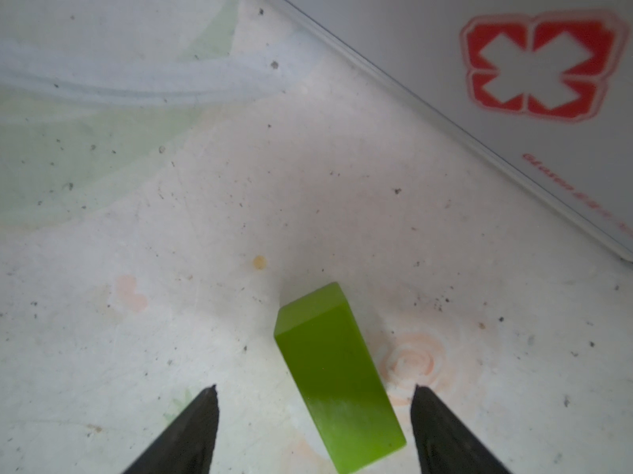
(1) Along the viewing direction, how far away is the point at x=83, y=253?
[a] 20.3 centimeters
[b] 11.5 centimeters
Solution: [b] 11.5 centimeters
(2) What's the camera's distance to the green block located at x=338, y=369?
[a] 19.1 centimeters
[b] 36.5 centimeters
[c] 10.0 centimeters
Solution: [c] 10.0 centimeters
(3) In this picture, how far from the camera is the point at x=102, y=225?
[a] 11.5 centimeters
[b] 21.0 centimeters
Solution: [a] 11.5 centimeters
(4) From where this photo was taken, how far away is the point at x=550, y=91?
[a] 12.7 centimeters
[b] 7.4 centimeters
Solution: [b] 7.4 centimeters
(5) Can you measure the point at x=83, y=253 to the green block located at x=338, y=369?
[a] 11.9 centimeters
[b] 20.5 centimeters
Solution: [a] 11.9 centimeters
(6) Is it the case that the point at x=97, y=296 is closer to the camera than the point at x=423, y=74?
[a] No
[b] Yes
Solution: [a] No
